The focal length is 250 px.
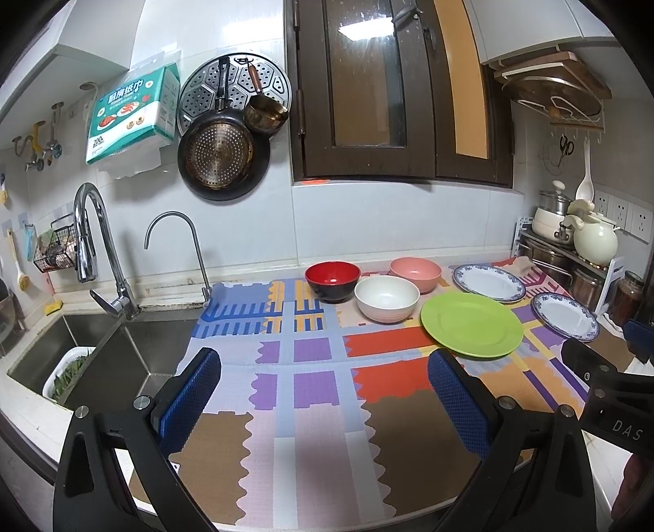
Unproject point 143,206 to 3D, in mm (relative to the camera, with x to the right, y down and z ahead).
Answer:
(-483, -193, 524)

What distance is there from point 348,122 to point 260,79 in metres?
0.25

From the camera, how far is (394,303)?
51.8 cm

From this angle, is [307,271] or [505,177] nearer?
[307,271]

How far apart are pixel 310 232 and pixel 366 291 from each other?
0.689 ft

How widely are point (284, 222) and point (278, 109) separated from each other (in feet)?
0.89

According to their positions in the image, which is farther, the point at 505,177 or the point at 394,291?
the point at 505,177

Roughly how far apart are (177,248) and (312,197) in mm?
383

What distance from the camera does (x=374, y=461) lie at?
0.738ft

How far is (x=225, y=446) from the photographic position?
0.24 meters

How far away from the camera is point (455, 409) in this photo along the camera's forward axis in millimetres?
78

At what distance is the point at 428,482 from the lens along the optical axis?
187 millimetres

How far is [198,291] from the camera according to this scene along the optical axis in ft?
2.03

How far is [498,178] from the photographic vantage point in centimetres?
65.5

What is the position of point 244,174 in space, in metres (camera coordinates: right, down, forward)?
(-0.175, -0.229, 0.500)

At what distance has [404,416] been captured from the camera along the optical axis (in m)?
0.28

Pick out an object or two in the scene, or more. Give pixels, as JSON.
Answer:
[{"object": "tall faucet", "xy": [85, 260]}, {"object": "sink", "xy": [102, 356]}]

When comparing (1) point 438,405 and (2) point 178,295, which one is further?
(2) point 178,295
